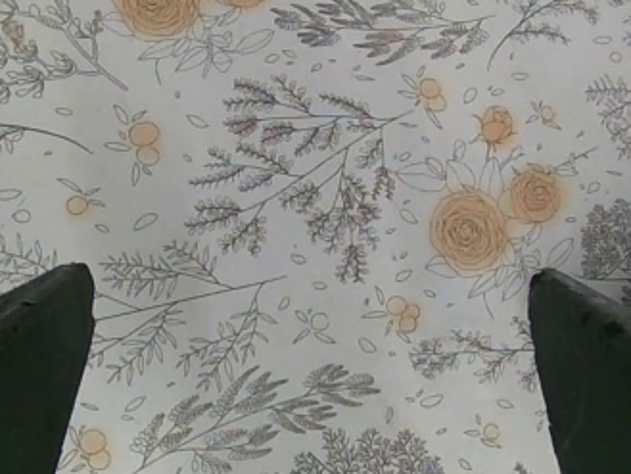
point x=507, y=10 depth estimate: 38.1 cm
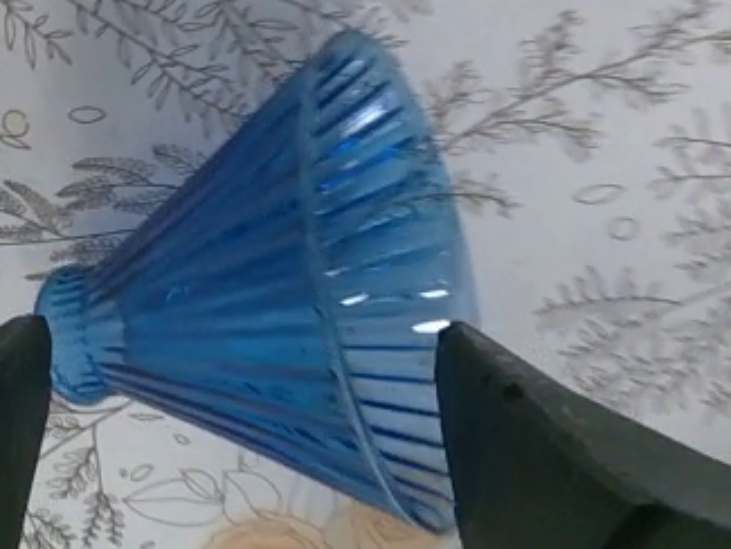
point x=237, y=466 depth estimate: 22.8 cm
